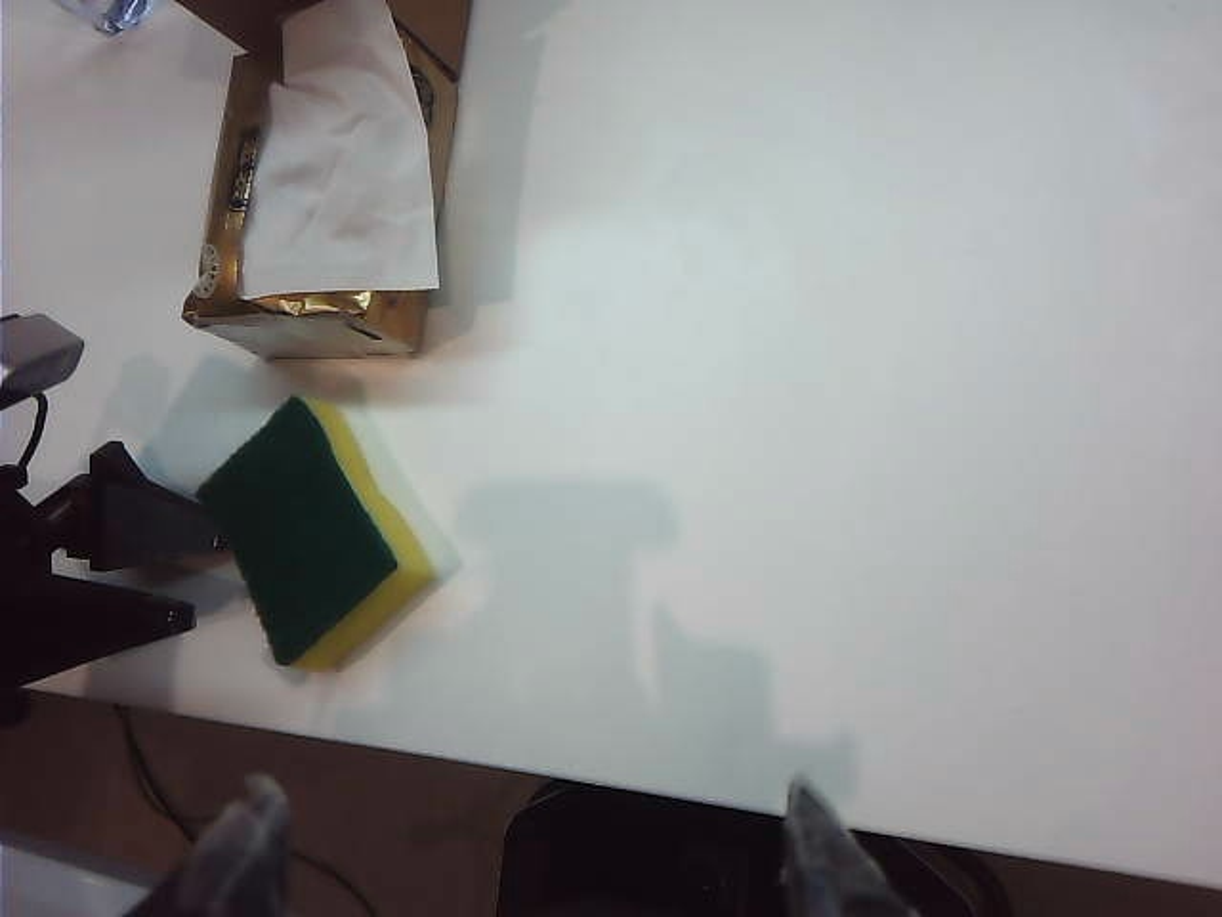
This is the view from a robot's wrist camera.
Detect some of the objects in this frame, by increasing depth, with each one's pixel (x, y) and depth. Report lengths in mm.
1. white paper napkin: [342, 190]; 371 mm
2. green and yellow sponge: [323, 556]; 373 mm
3. brown cardboard box: [319, 323]; 378 mm

